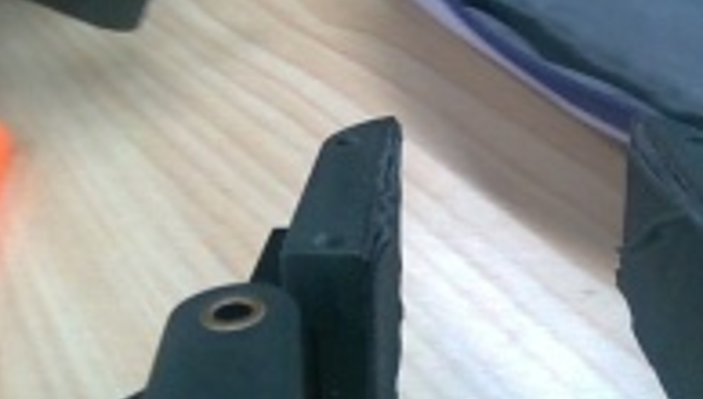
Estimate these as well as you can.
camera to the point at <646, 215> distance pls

92 mm

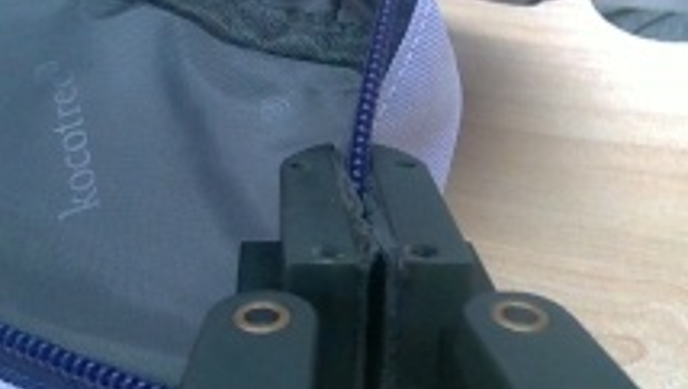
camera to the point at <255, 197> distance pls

121 mm

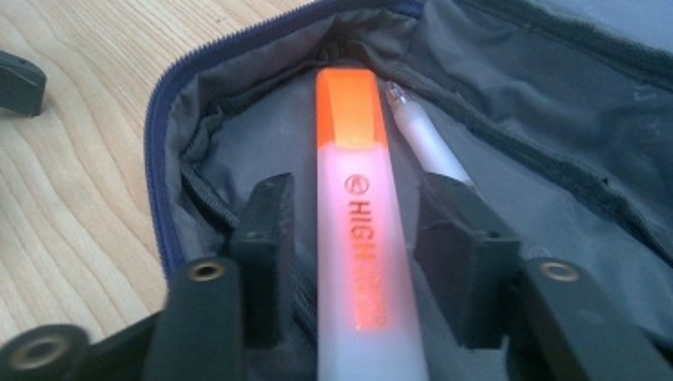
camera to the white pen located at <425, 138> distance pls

140 mm

